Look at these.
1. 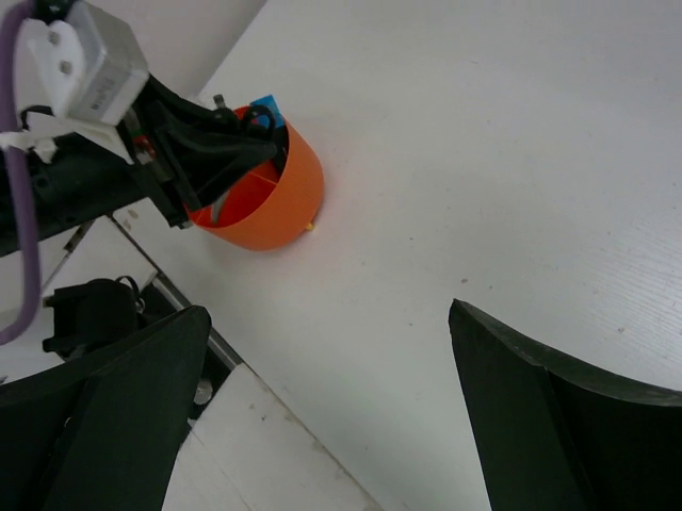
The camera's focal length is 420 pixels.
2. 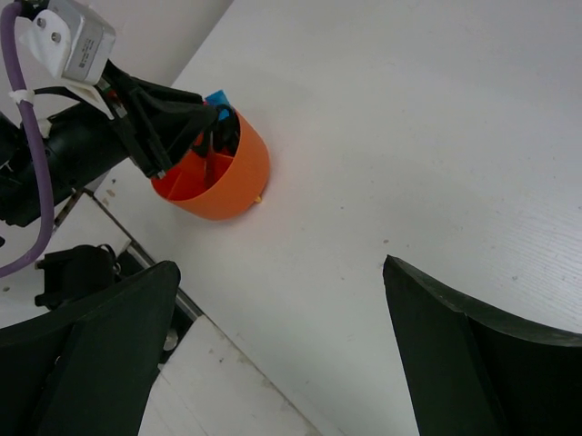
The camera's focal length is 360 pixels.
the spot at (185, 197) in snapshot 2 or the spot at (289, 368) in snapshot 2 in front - The spot at (289, 368) in snapshot 2
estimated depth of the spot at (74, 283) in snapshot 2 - 404 millimeters
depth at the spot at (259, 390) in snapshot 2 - 409 millimeters
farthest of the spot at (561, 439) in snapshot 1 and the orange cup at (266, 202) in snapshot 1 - The orange cup at (266, 202) in snapshot 1
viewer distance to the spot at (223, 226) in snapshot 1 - 451 millimeters
